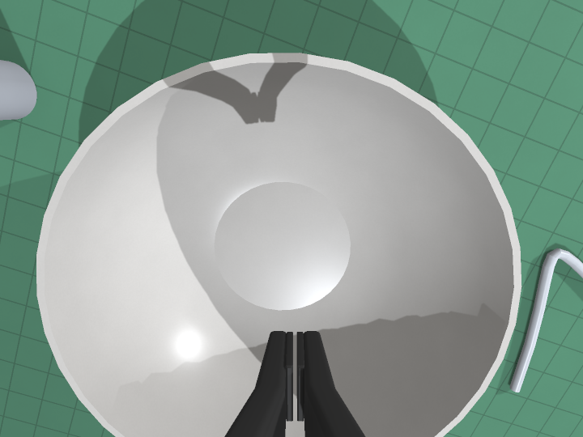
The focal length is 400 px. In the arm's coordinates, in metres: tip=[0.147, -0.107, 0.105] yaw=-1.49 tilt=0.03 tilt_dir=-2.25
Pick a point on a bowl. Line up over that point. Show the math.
Bowl: pixel (278, 243)
Spot straight below the gripper: (290, 225)
Error right in the picture ≈ -0.007 m
Error up in the picture ≈ -0.010 m
Picture right, in the arm's axes = (cos(yaw), sin(yaw)) = (cos(-1.49), sin(-1.49)) = (0.081, -0.997)
Picture up, in the arm's axes = (-sin(yaw), cos(yaw)) = (0.997, 0.081)
Move = error right × picture right + error up × picture up = -0.007 × (0.081, -0.997) + (-0.010) × (0.997, 0.081) = (-0.011, 0.006) m
Goal = tip + move = (0.147, -0.107) + (-0.011, 0.006) = (0.136, -0.101) m
Distance to move = √((-0.011)² + 0.006²) = 0.013 m
Lined up to begin with (within 0.02 m)? 0.013 < 0.02, so yes
